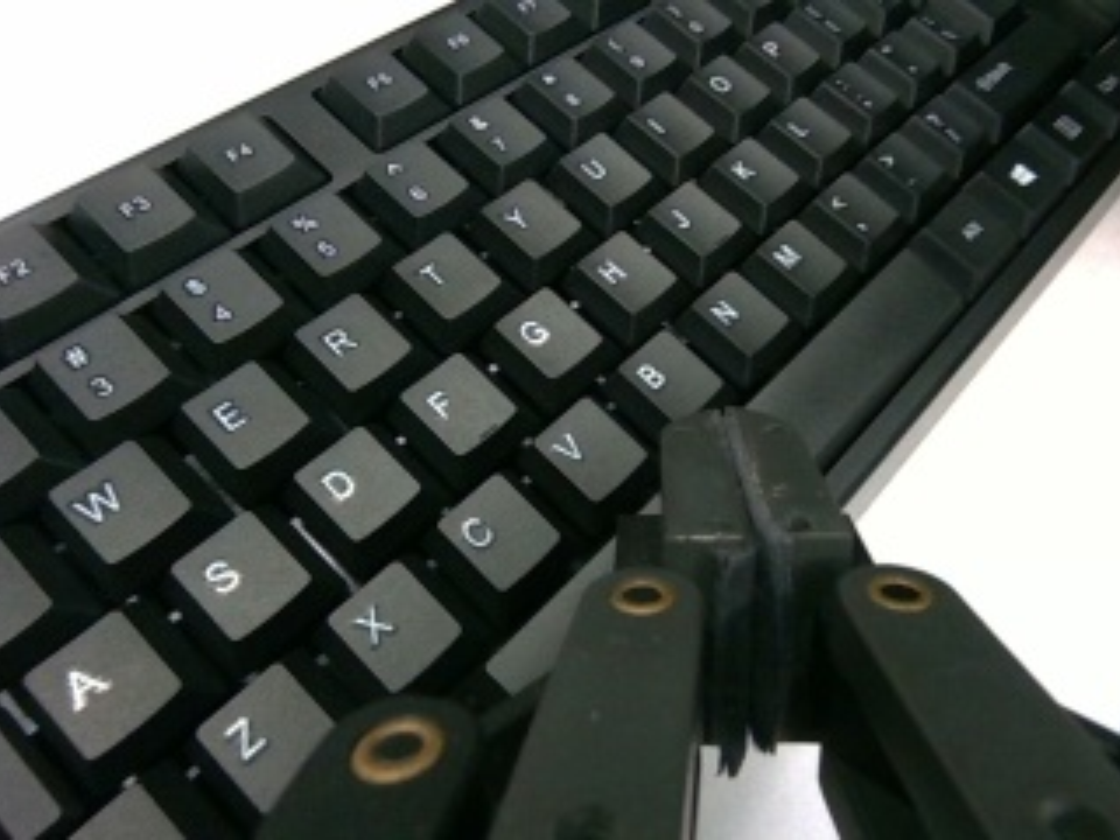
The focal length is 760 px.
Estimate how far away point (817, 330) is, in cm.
14.3
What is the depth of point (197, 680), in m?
0.10
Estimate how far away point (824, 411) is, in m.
0.13
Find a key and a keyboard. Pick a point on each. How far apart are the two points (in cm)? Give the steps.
Key: pixel (134, 512), depth ≈ 10.2 cm
Keyboard: pixel (320, 358), depth ≈ 11.6 cm
Difference in the image plane ≈ 2.9 cm
Depth difference = 11.6 − 10.2 = 1.4 cm
Straight-line distance = √(difference in the image plane² + depth difference²) = √(2.9² + 1.4²) = 3.2 cm
